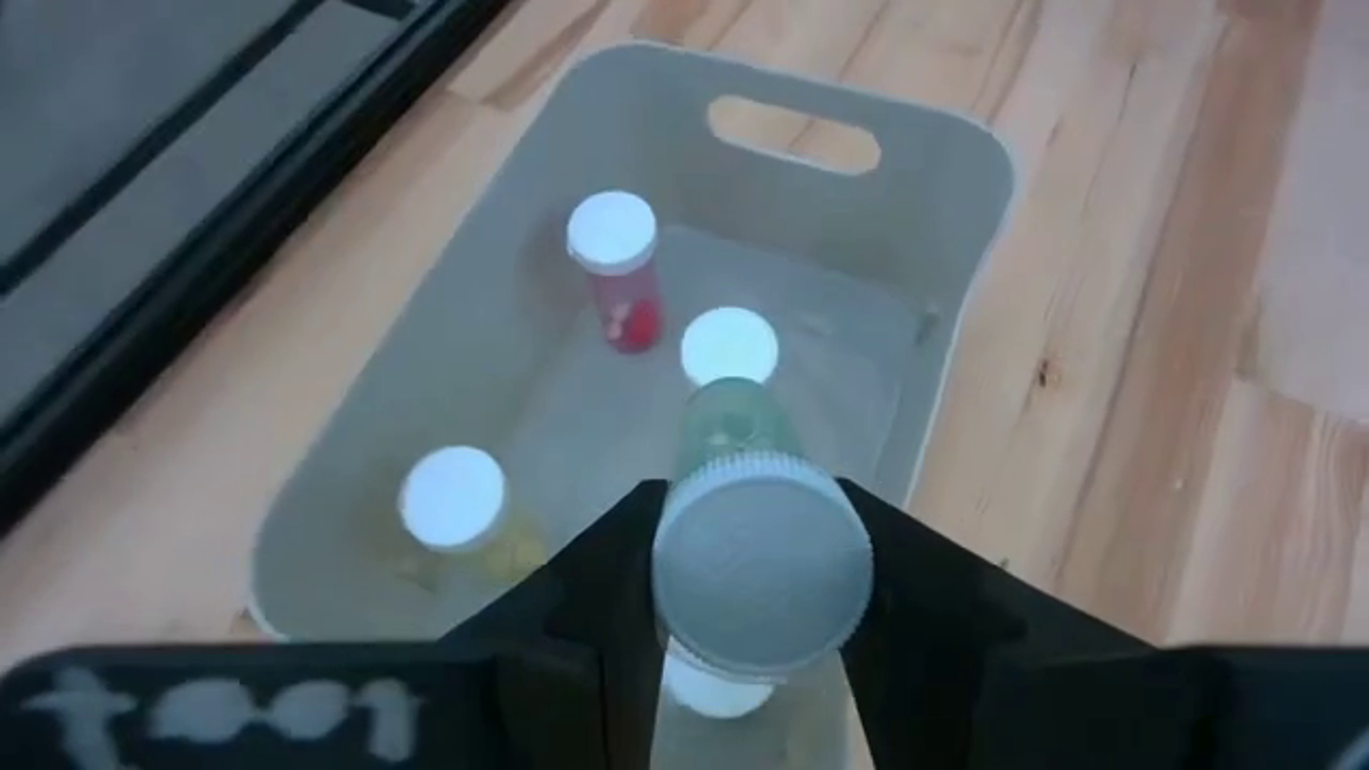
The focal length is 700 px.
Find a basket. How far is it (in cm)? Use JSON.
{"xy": [407, 366], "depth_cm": 18.8}
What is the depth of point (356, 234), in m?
0.30
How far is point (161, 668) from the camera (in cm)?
3.5
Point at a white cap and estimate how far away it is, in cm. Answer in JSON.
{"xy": [728, 349], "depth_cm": 18.7}
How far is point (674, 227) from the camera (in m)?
0.29
